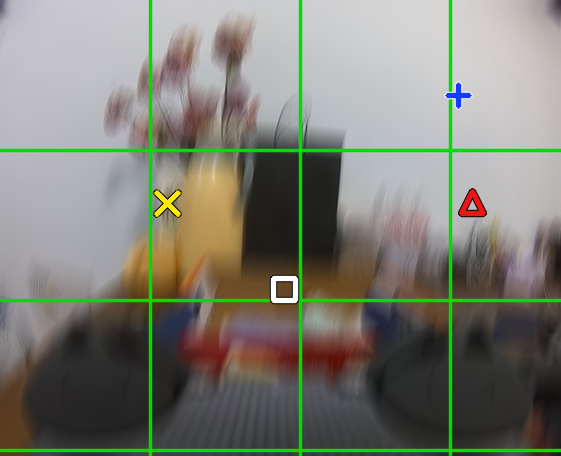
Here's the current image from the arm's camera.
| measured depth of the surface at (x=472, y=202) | 741mm |
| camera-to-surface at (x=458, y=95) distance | 667mm |
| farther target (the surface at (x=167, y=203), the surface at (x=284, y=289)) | the surface at (x=167, y=203) |
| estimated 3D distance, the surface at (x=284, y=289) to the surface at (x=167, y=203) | 320mm |
